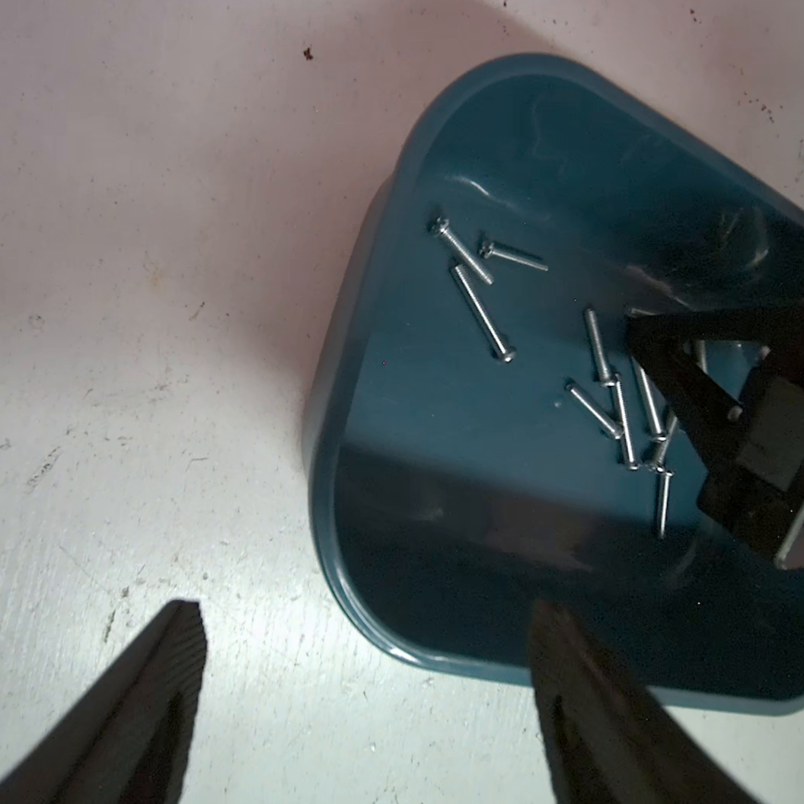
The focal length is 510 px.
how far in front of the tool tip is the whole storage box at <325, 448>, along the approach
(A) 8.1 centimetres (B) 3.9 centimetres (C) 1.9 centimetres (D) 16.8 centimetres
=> (B) 3.9 centimetres
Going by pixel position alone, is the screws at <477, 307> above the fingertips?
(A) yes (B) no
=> (A) yes
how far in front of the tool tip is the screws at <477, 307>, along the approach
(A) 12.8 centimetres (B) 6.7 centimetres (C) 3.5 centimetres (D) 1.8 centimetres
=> (A) 12.8 centimetres
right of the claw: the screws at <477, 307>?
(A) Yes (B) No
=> (A) Yes
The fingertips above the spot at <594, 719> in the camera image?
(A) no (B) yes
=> (B) yes
